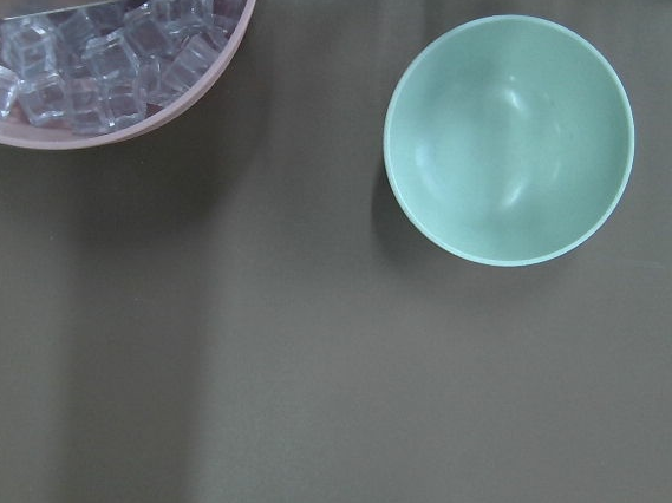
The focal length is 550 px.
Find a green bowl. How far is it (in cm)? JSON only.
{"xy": [508, 135], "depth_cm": 34.4}
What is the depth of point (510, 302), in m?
0.353
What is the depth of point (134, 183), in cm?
35.0
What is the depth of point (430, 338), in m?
0.354
